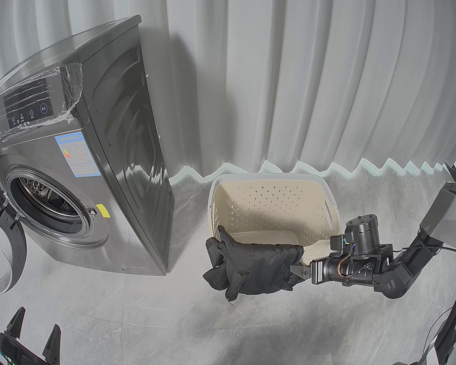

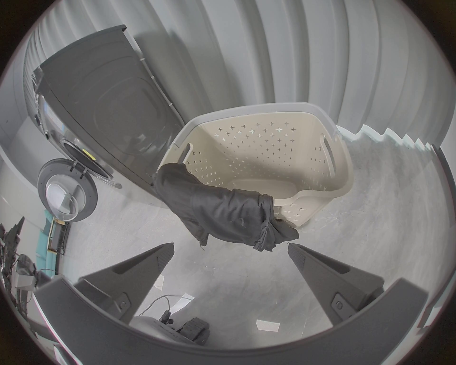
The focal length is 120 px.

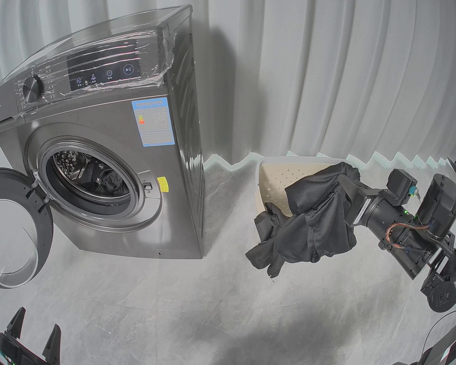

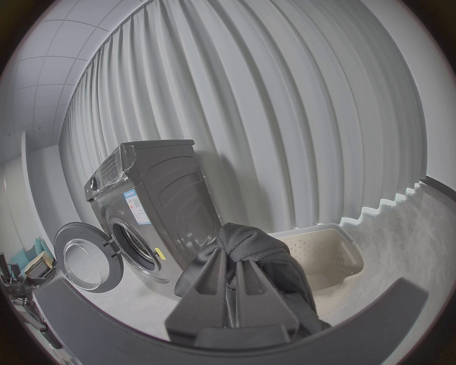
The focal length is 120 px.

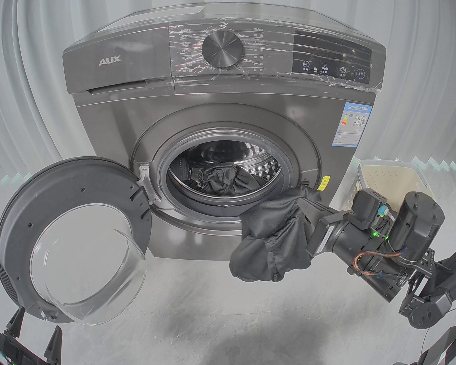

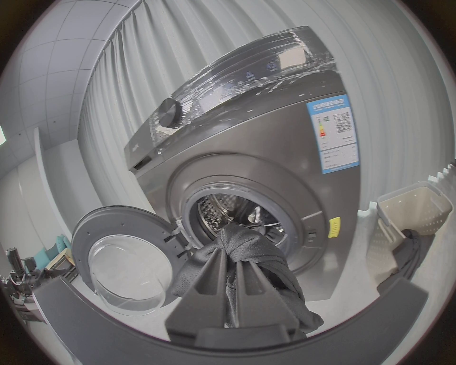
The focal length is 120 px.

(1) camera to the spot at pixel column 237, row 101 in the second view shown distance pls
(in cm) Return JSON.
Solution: {"value_cm": 62.9}
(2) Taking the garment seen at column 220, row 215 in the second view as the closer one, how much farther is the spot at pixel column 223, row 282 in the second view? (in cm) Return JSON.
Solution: {"value_cm": 17.7}
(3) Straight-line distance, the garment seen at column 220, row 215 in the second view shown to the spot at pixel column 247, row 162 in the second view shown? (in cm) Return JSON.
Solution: {"value_cm": 32.6}
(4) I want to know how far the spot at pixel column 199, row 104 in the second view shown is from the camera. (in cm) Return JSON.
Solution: {"value_cm": 65.7}
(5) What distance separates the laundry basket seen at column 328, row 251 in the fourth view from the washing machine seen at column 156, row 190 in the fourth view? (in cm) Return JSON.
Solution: {"value_cm": 73.0}
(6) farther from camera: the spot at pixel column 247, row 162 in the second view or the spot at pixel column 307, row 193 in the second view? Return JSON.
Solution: {"value": "spot at pixel column 247, row 162 in the second view"}
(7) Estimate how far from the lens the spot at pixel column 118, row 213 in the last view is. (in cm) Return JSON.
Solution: {"value_cm": 28.4}
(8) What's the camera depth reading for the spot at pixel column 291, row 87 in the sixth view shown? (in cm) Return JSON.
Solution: {"value_cm": 13.6}
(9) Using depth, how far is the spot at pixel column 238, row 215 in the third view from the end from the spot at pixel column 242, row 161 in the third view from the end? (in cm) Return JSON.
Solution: {"value_cm": 39.4}
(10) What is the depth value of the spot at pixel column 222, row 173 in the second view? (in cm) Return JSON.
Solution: {"value_cm": 54.7}
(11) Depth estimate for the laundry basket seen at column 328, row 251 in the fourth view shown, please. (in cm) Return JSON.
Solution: {"value_cm": 41.2}
